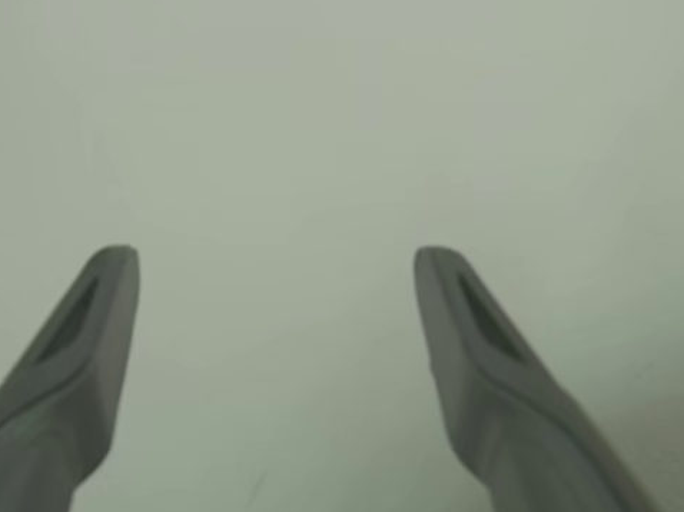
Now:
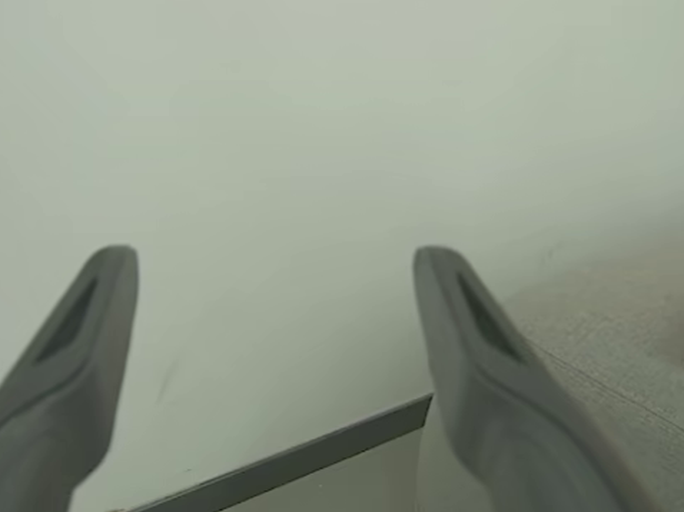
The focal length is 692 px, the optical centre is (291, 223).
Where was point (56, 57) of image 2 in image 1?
[173, 202]
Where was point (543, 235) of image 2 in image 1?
[624, 359]
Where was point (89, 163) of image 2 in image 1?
[195, 291]
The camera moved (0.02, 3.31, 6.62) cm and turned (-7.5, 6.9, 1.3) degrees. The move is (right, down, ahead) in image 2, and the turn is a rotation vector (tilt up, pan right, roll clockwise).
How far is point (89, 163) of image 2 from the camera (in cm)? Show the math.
In image 1: (195, 291)
Lens distortion: small
Without the rotation = (195, 291) rotated by (7.5, -6.9, -1.3) degrees = (109, 204)
Shift in y = 204 - 163 = 41 px
Pixels from centre = 204 - 223 = -19 px
Depth = (focal length · move down - pixels from centre · move ahead) / shift = (692 · 3.31 - (-19) · 6.62) / 41 = (2290.52 - (-125.78)) / 41 = 2416.3 / 41 = 58.9 cm
